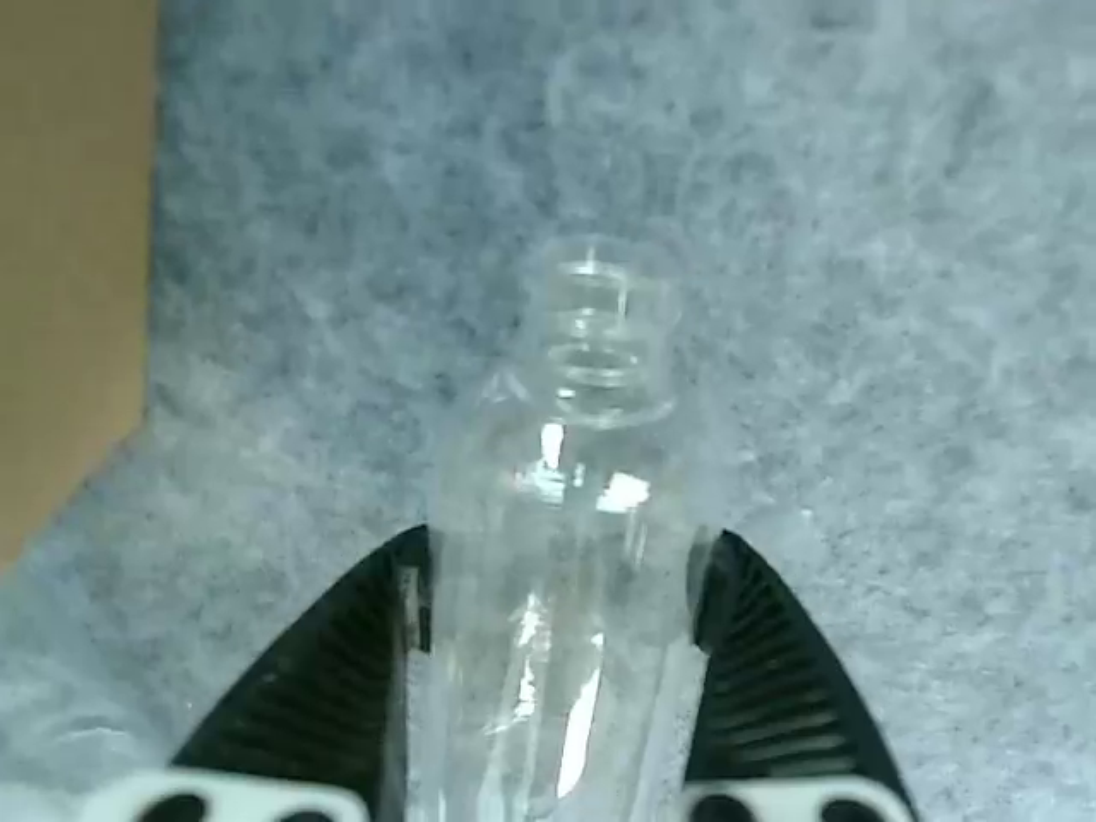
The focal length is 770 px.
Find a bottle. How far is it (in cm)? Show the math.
Pixel: (560, 521)
Edges: (431, 526), (693, 533)
Size in the image = sqrt((693 - 431)^2 + (533 - 526)^2) = 262 px
Actual size: about 4.4 cm
Distance from the camera = focal length * actual size / size in the image = 770 * 4.4 / 262 = 12.9 cm
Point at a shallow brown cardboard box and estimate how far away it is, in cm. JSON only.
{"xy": [77, 81], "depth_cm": 8.3}
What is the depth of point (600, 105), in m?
0.10
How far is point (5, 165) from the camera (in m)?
0.07
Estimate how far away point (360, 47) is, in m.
0.10
